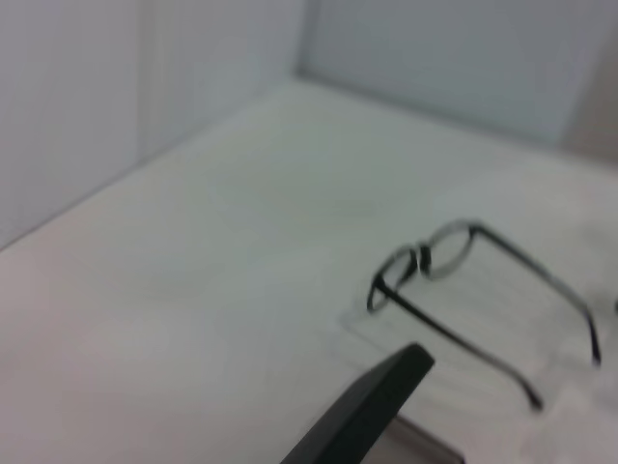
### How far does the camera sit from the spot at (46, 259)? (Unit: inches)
Maybe 17.9 inches.

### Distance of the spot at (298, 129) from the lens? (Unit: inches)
I'd estimate 29.1 inches.

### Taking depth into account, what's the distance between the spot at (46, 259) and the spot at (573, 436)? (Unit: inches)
~15.6 inches

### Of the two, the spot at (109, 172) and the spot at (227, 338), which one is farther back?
The spot at (109, 172) is further away.

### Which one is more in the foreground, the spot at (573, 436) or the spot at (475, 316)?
Going with the spot at (573, 436).

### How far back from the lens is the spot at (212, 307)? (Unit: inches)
Depth: 17.4 inches.

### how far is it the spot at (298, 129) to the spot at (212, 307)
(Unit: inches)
Estimated: 14.1 inches.

